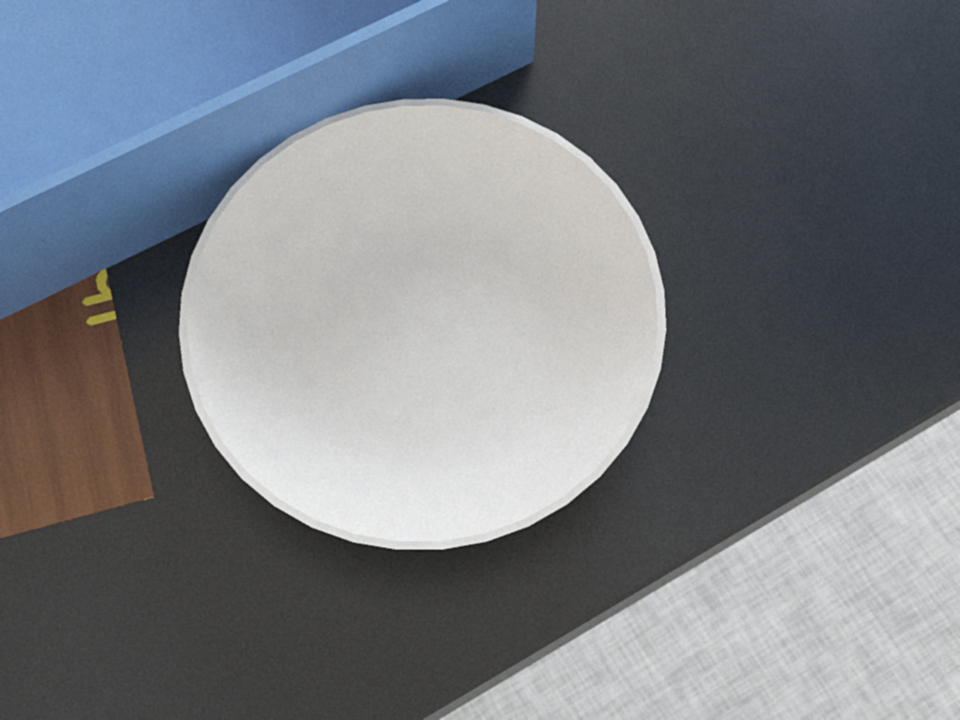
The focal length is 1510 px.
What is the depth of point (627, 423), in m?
0.56
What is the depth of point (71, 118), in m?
0.64
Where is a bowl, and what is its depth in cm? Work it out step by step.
Location: (422, 324)
Edges: (180, 324), (665, 324)
Size in the image = 665 - 180 = 485 px
Physical size ≈ 18.5 cm
Distance from the camera = focal length * physical size / size in the image = 1510 * 18.5 / 485 = 57.6 cm
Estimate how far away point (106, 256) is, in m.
0.61
